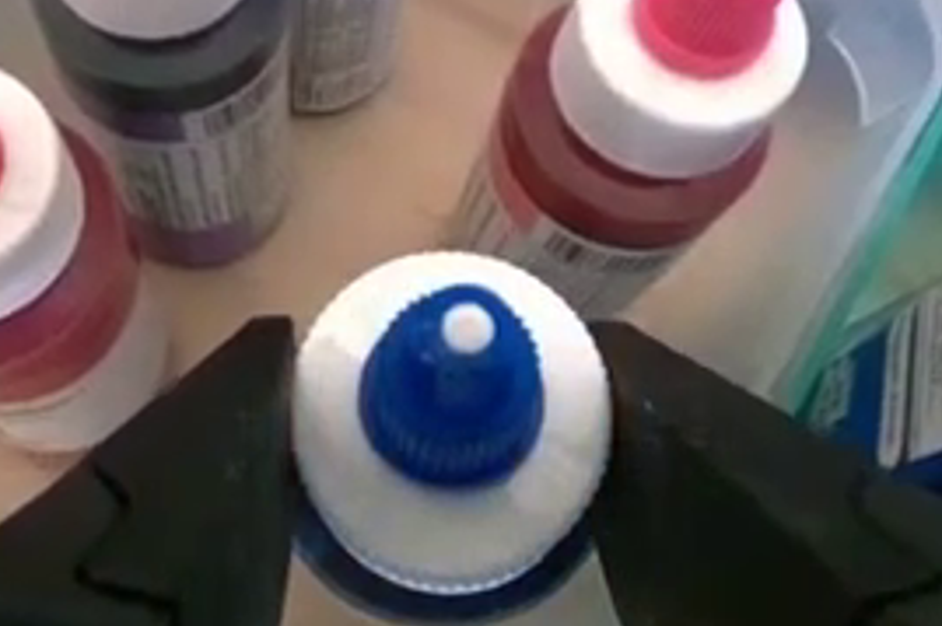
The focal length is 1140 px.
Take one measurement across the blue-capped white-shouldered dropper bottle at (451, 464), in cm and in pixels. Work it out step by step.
Physical span ≈ 3.3 cm
Endpoints: (451, 253), (451, 624)
Span in pixels = 624 - 253 = 371 px
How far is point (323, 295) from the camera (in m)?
0.216
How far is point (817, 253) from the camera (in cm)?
15.8
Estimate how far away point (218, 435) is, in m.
0.079
